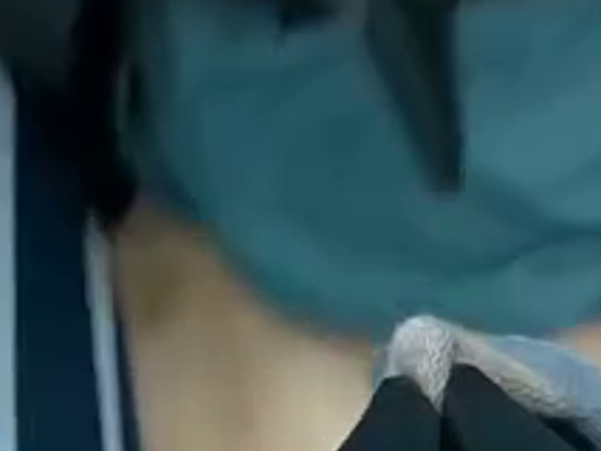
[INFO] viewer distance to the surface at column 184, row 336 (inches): 14.8
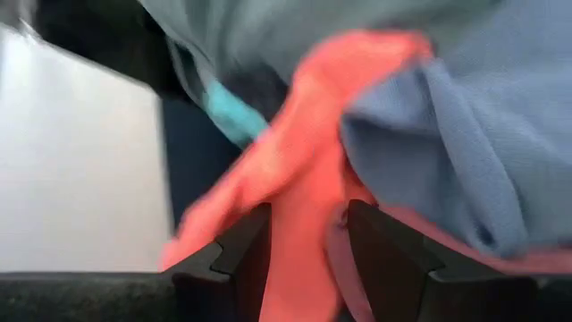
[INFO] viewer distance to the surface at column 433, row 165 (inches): 3.5
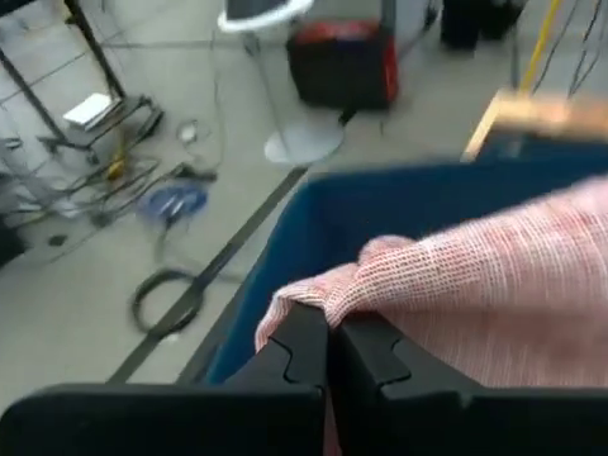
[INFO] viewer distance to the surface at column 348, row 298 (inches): 3.6
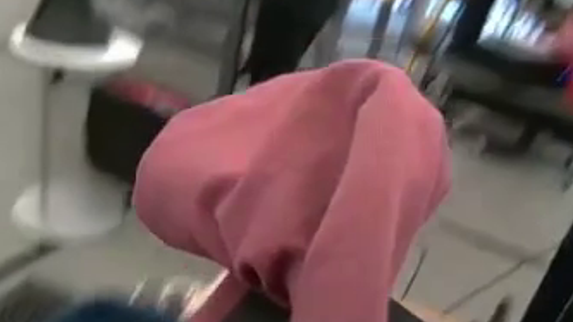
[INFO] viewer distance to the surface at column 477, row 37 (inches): 37.2
